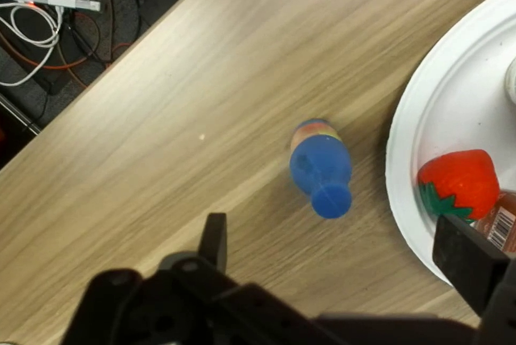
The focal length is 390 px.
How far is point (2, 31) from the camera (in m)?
1.34
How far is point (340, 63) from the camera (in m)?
0.25
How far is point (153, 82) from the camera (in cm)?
26.3
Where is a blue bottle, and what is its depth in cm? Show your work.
Position in the image: (319, 155)
Edges: (290, 169), (351, 168)
Apparent span = √((351 - 290)² + (169 - 168)²) = 61 px
True span ≈ 3.1 cm
Depth = focal length × true span / apparent span = 390 × 3.1 / 61 = 19.8 cm
